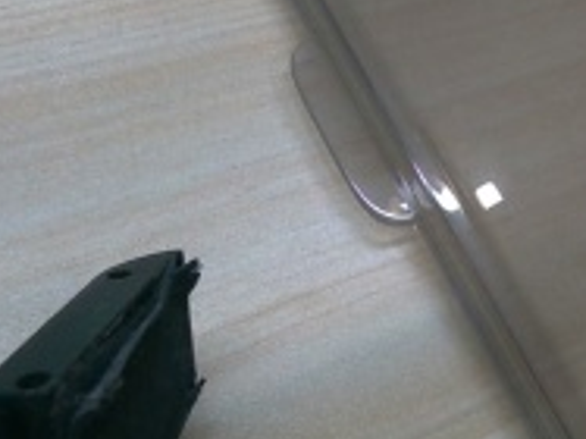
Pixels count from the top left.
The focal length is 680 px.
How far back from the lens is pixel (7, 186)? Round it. 15 cm
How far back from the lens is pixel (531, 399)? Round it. 14 cm
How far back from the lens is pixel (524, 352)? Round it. 15 cm
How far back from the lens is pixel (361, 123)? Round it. 16 cm
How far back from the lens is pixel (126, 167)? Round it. 15 cm
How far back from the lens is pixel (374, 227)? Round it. 15 cm
